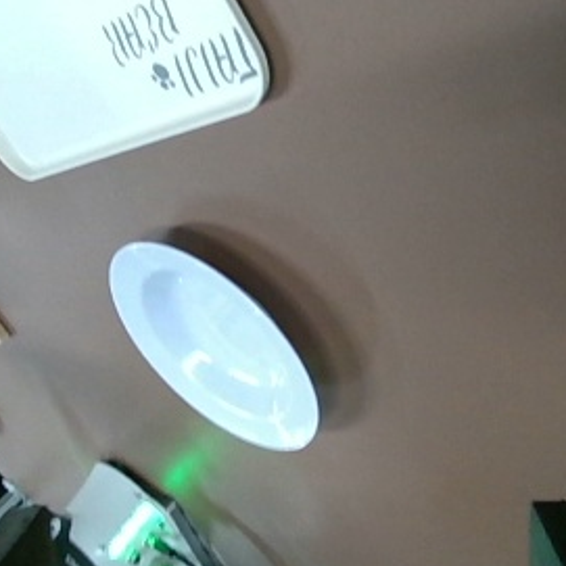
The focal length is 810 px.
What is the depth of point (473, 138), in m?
0.42
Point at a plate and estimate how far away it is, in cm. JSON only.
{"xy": [201, 331], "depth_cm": 71.3}
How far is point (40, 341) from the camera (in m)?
1.00
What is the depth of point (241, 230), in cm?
59.7
